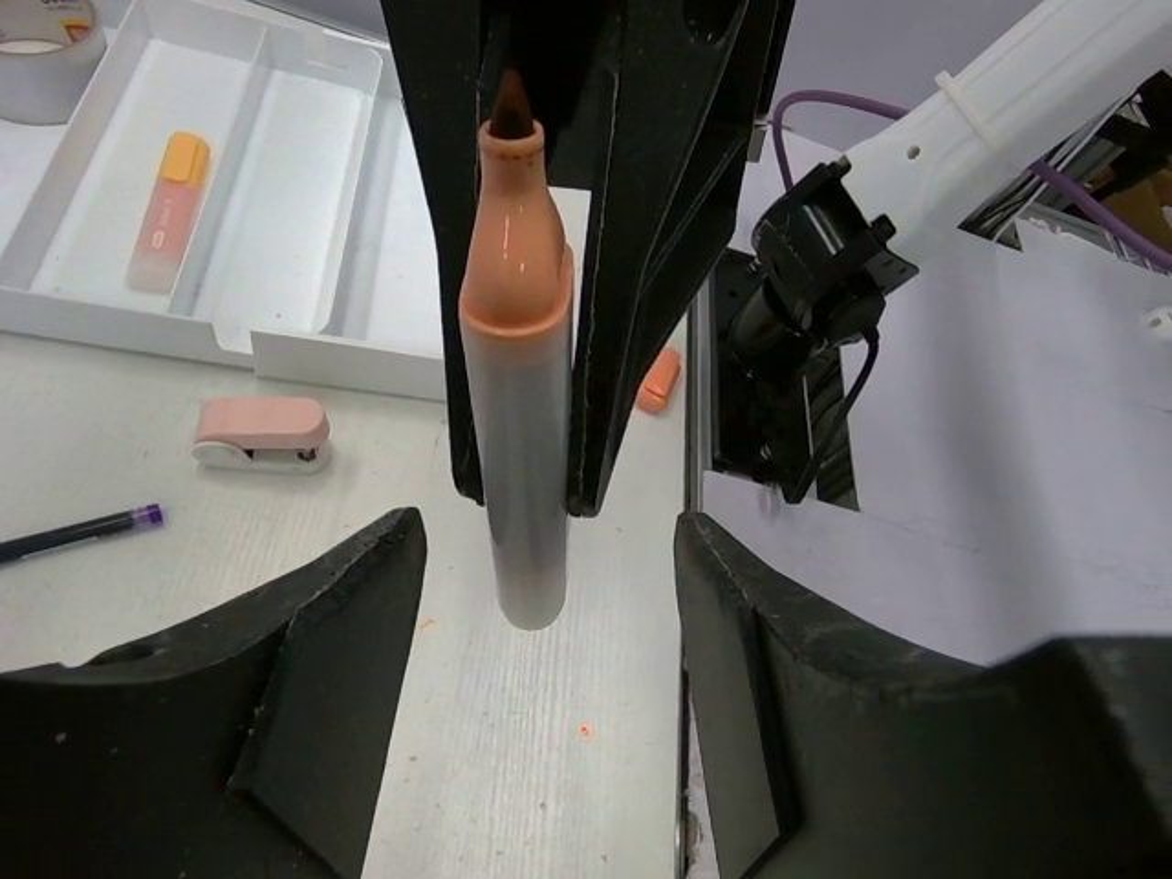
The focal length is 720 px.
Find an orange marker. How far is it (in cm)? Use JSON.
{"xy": [519, 275], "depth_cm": 8.6}
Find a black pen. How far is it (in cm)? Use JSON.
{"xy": [143, 517], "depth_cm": 34.3}
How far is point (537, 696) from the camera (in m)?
0.365
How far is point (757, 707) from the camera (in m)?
0.080
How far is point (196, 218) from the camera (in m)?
0.426
